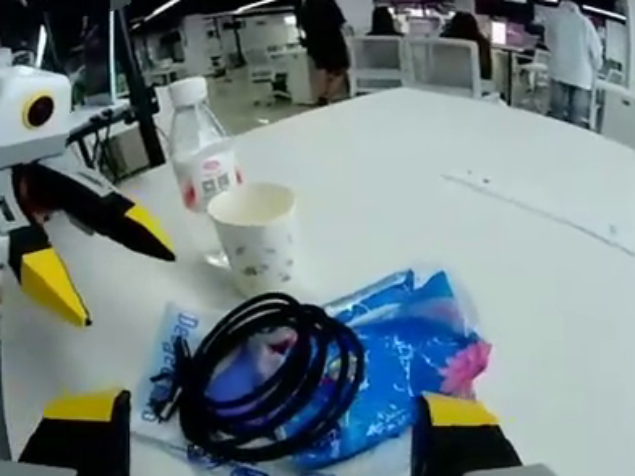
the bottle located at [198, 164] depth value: 0.26 meters.
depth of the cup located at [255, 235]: 0.23 meters.
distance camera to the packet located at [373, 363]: 0.19 meters.
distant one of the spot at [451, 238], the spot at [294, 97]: The spot at [294, 97].
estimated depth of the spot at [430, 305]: 0.20 meters.
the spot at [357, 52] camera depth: 2.59 meters.
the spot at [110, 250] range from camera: 0.36 meters.
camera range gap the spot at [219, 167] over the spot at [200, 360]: 0.07 meters.
